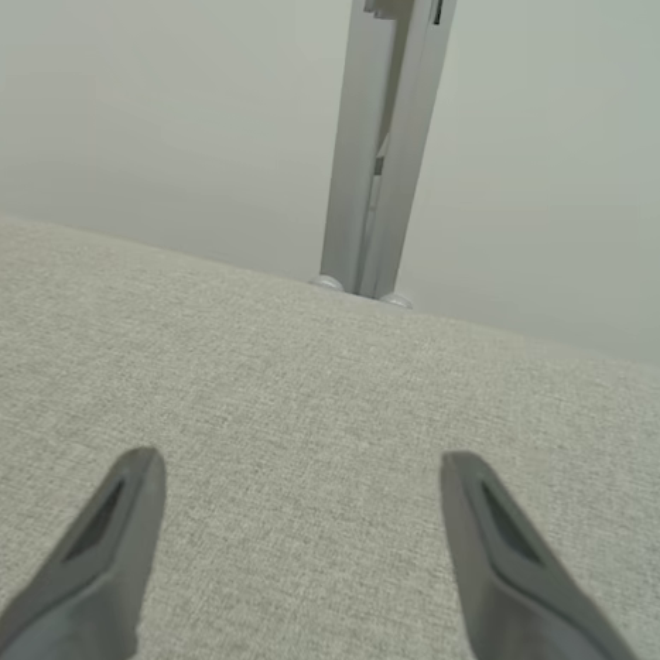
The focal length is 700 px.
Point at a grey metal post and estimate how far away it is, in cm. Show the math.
Location: (390, 92)
Edges: (341, 92), (434, 103)
Span in the image = √((434 - 341)² + (103 - 92)²) = 94 px
Real span ≈ 7.7 cm
Depth = focal length · real span / span in the image = 700 · 7.7 / 94 = 57.3 cm
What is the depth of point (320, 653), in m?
0.17
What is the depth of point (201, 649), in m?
0.17
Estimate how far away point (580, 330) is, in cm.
62.6
